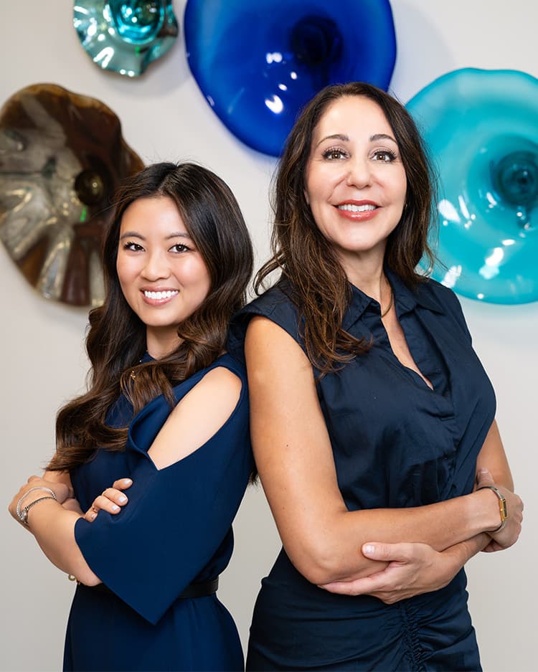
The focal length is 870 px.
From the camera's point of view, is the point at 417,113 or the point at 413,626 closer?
the point at 413,626

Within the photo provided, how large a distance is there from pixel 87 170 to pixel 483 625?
7.09 ft

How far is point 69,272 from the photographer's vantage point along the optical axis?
334 cm

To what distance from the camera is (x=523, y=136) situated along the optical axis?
2.84 m

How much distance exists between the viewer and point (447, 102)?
9.41ft

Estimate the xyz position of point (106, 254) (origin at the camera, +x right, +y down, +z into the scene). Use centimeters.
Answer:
(-38, -19, 203)

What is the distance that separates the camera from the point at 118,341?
80.5 inches

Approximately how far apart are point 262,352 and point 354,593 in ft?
1.59

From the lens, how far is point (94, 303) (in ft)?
11.0

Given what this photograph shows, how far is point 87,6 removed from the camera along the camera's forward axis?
3213mm

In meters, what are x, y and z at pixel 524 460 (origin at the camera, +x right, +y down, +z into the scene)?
(0.86, 0.42, 2.96)

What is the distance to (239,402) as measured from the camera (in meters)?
1.71

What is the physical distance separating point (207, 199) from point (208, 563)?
0.77m

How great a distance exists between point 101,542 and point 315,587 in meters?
0.43

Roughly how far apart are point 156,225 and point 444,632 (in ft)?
3.39

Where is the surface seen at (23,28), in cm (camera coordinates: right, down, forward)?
(-95, -118, 336)

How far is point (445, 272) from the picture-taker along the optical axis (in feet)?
9.57

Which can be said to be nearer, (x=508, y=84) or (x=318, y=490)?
(x=318, y=490)

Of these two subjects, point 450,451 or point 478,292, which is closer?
point 450,451

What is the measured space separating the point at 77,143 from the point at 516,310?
1.69 meters

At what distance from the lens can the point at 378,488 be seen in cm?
170
